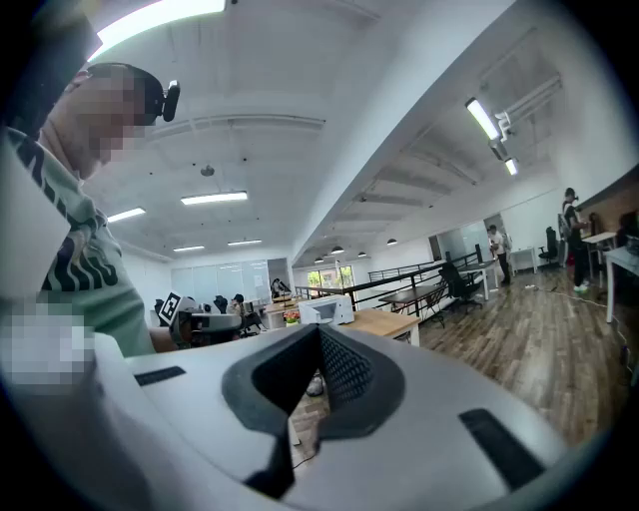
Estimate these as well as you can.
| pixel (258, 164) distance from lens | 2.68 metres |
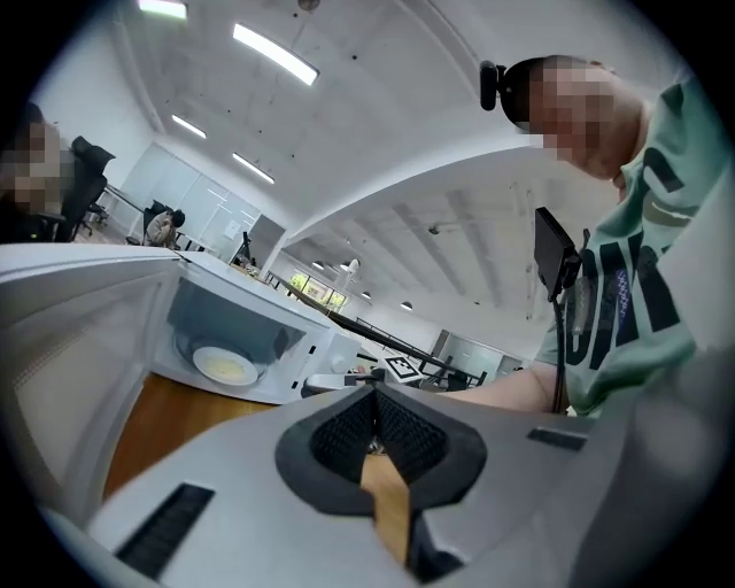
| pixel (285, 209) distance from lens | 4.40 metres |
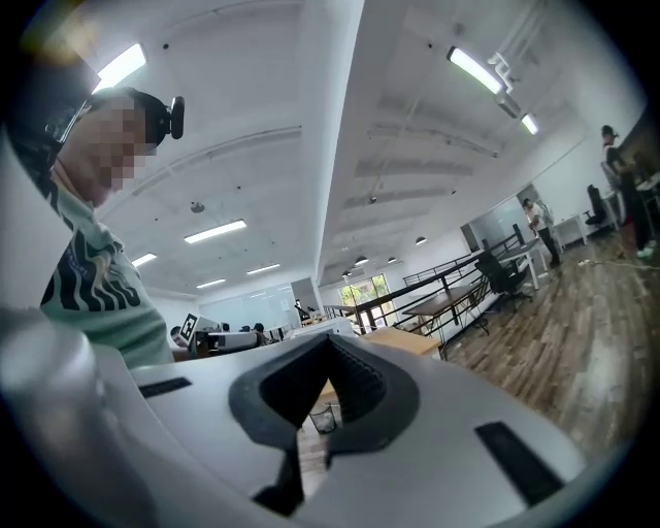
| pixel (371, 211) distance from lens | 5.19 metres |
